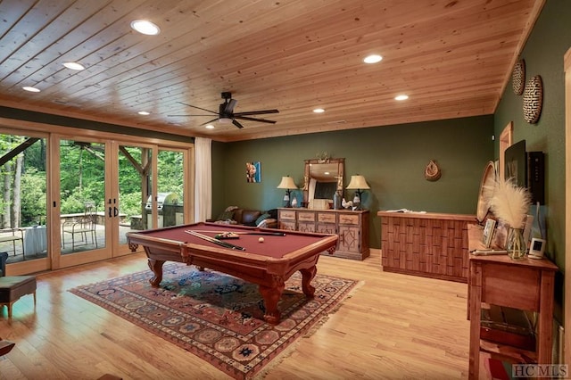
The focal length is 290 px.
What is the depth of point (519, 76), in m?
2.328
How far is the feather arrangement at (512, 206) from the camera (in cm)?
173.3
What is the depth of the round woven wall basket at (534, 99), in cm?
190.2
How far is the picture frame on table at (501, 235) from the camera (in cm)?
217.2
